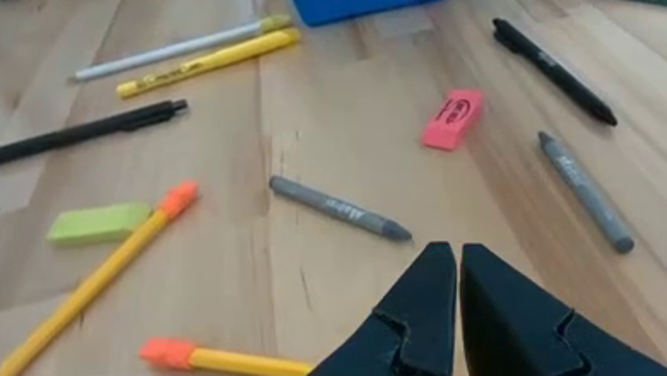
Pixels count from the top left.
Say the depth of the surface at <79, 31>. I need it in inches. about 21.4 inches
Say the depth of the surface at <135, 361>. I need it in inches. about 9.5 inches
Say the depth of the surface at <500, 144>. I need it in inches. about 11.6 inches
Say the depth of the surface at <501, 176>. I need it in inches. about 10.9 inches
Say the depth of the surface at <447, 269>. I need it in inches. about 3.6 inches
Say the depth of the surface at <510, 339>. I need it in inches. about 2.9 inches
